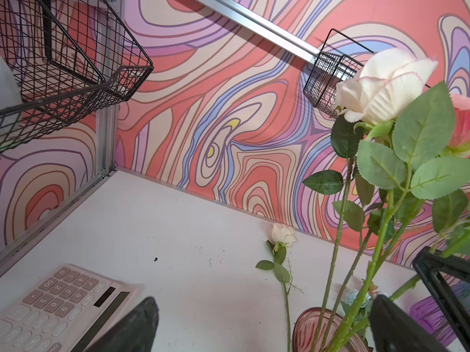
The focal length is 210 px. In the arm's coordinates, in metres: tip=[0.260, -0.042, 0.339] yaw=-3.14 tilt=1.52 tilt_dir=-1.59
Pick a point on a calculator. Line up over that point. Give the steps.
Calculator: at (67, 310)
Going straight down, the gripper lands: below the picture
Offset right in the picture ~ -0.170 m
Offset up in the picture ~ 0.134 m
Picture right, in the arm's axes = (cos(yaw), sin(yaw)) = (cos(-3.14), sin(-3.14)) = (-1.000, -0.002)
Picture up, in the arm's axes = (-sin(yaw), cos(yaw)) = (0.002, -1.000)
Move = offset right * picture right + offset up * picture up = -0.170 * (-1.000, -0.002) + 0.134 * (0.002, -1.000) = (0.170, -0.134) m
Target = tip + move = (0.260, -0.042) + (0.170, -0.134) = (0.430, -0.176) m
Length of the move = sqrt(0.170**2 + (-0.134)**2) = 0.216 m
Lined up before the move (within 0.02 m)? 0.216 >= 0.02, so no
